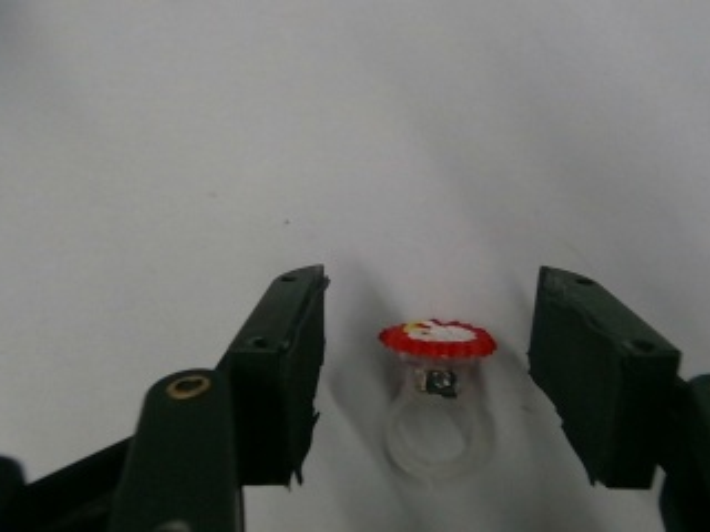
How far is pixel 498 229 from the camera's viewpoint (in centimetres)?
11.6

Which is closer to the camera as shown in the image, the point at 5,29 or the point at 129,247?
the point at 129,247

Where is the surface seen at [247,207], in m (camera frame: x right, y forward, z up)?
(-0.028, 0.129, 0.016)

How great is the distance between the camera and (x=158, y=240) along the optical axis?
0.131 metres

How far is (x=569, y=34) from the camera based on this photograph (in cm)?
12.6

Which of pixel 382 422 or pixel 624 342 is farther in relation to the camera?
pixel 382 422

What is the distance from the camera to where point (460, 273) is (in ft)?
0.376

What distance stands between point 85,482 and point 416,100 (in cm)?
11.0

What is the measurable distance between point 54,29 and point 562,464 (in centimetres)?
19.1

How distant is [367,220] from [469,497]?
6.8cm

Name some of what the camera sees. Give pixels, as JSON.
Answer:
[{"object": "small ring", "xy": [438, 340]}]

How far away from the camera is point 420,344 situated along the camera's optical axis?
95mm

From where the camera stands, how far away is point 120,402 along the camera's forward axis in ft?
0.397

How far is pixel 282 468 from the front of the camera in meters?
0.070

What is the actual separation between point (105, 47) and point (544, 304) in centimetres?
15.0

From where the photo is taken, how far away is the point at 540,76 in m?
0.124

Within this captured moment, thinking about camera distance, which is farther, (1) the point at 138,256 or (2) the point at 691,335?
(1) the point at 138,256

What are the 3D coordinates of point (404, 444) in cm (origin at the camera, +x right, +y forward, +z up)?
(1.1, 10.7, -4.0)
